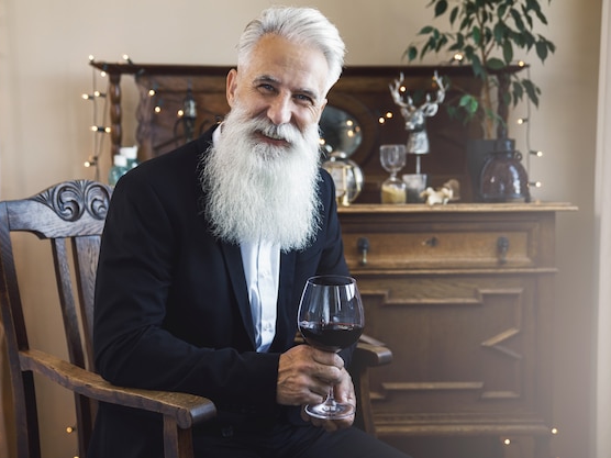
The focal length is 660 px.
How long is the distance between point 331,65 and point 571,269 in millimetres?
1925

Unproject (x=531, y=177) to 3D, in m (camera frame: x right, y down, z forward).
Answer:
(1.04, -0.24, 3.03)

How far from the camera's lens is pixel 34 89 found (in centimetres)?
296

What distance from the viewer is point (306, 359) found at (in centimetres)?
134

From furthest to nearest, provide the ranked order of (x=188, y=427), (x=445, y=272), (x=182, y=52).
(x=182, y=52), (x=445, y=272), (x=188, y=427)

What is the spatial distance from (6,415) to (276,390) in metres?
2.01

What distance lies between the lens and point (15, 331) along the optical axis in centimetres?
161

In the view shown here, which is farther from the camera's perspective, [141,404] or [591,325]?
[591,325]

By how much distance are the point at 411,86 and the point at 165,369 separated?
1.92 m

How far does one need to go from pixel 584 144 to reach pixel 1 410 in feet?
9.00

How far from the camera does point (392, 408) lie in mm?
2498

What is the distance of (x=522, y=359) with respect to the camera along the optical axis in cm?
248

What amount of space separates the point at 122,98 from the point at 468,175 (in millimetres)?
1578

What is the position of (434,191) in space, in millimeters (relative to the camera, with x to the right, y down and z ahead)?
(514, -149, 2615)

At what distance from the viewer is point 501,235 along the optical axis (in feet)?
8.05

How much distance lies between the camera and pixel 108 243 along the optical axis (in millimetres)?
1458

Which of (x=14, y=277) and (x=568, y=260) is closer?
(x=14, y=277)

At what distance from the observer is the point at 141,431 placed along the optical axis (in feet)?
4.86

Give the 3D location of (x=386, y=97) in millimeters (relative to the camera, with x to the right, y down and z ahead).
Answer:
(358, -585, 2915)

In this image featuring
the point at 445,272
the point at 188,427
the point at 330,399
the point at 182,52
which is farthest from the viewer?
the point at 182,52

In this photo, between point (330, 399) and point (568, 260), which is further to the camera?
point (568, 260)

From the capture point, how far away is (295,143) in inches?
64.2

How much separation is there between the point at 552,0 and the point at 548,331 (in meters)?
1.50
